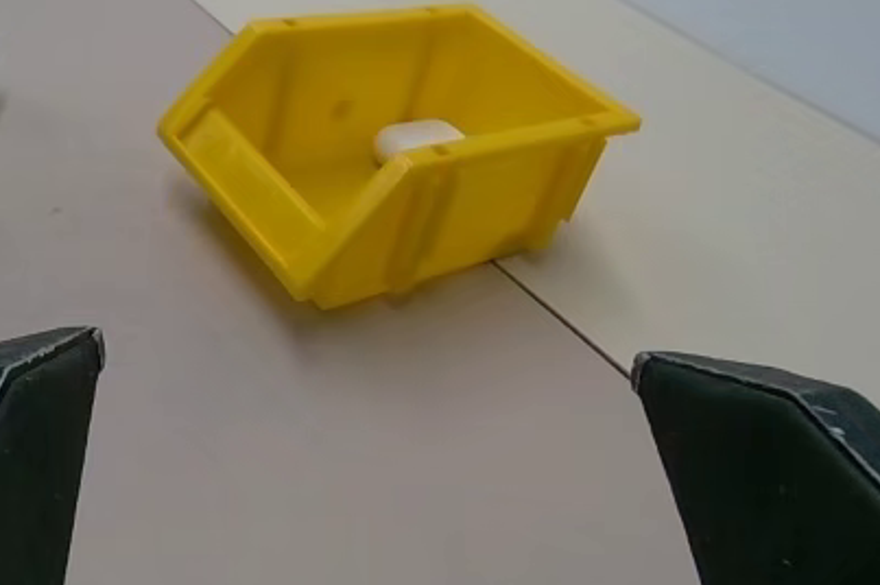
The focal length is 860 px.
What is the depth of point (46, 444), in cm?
8.0
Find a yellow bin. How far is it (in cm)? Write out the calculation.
Pixel: (274, 129)
Edges: (268, 20), (514, 252)
Size in the image = sqrt((514 - 268)^2 + (252 - 20)^2) = 338 px
True size ≈ 14.5 cm
Depth = focal length * true size / size in the image = 860 * 14.5 / 338 = 36.9 cm
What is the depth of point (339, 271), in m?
0.310
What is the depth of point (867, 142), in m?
0.594
